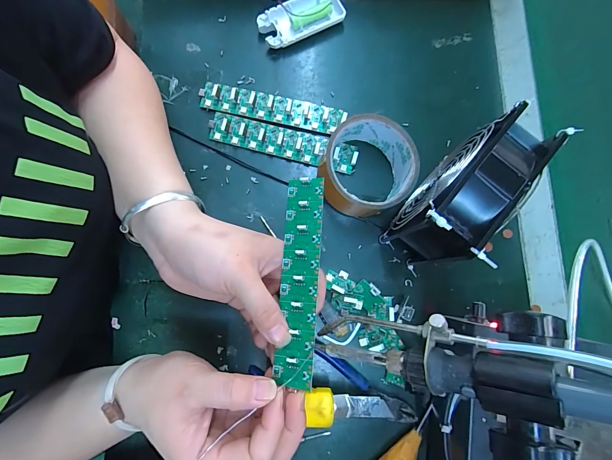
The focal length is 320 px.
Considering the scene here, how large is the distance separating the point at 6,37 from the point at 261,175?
208mm

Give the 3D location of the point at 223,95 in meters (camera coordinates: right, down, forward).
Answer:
(-0.090, -0.146, 0.346)

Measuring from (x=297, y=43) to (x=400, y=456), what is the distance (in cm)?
42.8

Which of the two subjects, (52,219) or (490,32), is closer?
(52,219)

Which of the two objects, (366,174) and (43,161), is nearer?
(43,161)

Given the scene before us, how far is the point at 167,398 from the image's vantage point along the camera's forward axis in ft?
0.705

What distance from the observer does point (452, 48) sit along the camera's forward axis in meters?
0.372

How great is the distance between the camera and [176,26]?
0.366 meters

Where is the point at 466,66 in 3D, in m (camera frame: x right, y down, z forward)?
(0.183, -0.186, 0.364)

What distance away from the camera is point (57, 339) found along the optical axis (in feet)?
0.773

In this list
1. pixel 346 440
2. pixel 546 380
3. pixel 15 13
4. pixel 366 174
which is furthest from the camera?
pixel 366 174

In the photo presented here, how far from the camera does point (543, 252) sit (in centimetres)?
32.6

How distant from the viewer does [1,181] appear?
0.183 meters

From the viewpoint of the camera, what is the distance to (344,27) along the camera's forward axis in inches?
14.68

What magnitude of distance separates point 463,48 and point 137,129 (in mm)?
365

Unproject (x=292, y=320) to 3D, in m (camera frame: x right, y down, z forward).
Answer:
(-0.010, 0.067, 0.240)

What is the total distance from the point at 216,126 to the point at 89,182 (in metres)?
0.146

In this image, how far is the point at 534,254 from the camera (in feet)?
1.070

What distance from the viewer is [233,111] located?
34.5 cm

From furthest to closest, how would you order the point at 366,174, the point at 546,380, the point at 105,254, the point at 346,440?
the point at 366,174 > the point at 346,440 > the point at 105,254 > the point at 546,380

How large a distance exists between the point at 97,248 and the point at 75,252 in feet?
0.071

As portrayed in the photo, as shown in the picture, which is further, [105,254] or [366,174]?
[366,174]

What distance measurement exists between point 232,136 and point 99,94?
12.0 cm
